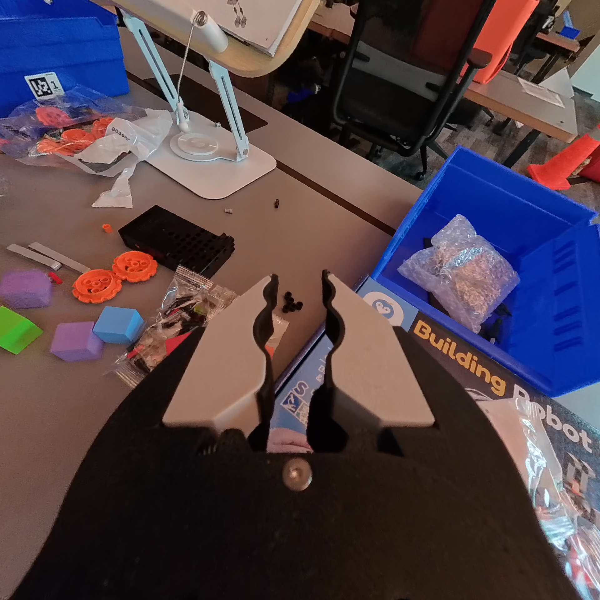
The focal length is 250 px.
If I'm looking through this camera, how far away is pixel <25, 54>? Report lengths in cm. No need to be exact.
I'd say 34 centimeters.
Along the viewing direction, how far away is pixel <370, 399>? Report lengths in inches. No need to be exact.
3 inches.
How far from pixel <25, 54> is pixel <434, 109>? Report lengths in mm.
Roughly 1274 millimeters.
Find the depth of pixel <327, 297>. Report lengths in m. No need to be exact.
About 0.13 meters.
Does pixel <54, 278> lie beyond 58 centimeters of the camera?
no
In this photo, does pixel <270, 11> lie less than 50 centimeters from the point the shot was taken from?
yes
